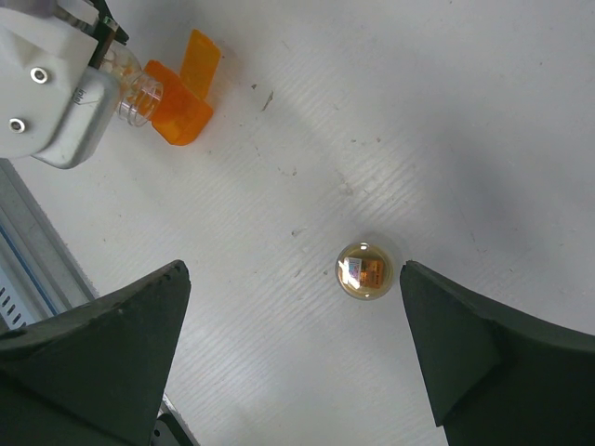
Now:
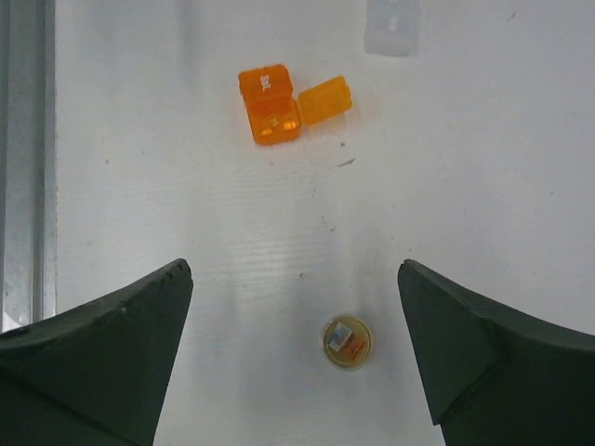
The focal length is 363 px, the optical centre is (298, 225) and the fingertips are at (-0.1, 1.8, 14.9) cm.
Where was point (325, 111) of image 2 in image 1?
[206, 72]
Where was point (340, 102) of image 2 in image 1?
[209, 55]
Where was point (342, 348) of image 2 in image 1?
[361, 279]
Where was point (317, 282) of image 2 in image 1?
[310, 231]
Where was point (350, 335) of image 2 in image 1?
[361, 264]
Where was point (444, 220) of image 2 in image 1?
[397, 84]
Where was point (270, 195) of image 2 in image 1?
[226, 181]
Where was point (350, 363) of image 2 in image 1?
[375, 289]
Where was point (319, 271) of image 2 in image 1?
[306, 220]
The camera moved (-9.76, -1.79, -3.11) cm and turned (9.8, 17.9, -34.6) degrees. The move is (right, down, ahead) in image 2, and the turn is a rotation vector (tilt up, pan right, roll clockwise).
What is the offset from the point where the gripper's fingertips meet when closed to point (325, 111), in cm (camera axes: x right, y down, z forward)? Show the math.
In image 1: (206, 72)
Lens distortion: small
With the camera's turn undone = (206, 72) rotated by (-9.8, -17.9, 34.6) degrees = (183, 69)
Shift in x = 183 - 325 = -142 px
Pixels from centre = 183 - 298 = -115 px
Depth = (focal length * move right - pixels from centre * move ahead) / shift = (363 * (-9.76) - (-115) * (-3.11)) / (-142) = (-3542.88 - 357.65) / (-142) = -3900.53 / (-142) = 27.5 cm
Right of the camera = (x - centre x) * depth / focal length = (325 - 298) * 27.5 / 363 = 2.0 cm
Down from the camera = (y - centre y) * depth / focal length = (111 - 225) * 27.5 / 363 = -8.6 cm
From the fingertips = (right, down, depth) - fingertips = (2.0, -8.6, 27.5) - (-0.1, 1.8, 14.9) = (2.1, -10.4, 12.6) cm
Between the fingers? no
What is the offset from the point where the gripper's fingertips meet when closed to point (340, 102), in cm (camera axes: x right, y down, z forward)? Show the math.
In image 1: (209, 55)
Lens distortion: small
With the camera's turn undone = (209, 55) rotated by (-9.8, -17.9, 34.6) degrees = (196, 59)
Shift in x = 196 - 340 = -144 px
Pixels from centre = 196 - 298 = -102 px
Depth = (focal length * move right - pixels from centre * move ahead) / shift = (363 * (-9.76) - (-102) * (-3.11)) / (-144) = (-3542.88 - 317.22) / (-144) = -3860.1 / (-144) = 26.8 cm
Right of the camera = (x - centre x) * depth / focal length = (340 - 298) * 26.8 / 363 = 3.1 cm
Down from the camera = (y - centre y) * depth / focal length = (102 - 225) * 26.8 / 363 = -9.1 cm
From the fingertips = (right, down, depth) - fingertips = (3.1, -9.1, 26.8) - (-0.1, 1.8, 14.9) = (3.2, -10.9, 11.9) cm
Between the fingers? no
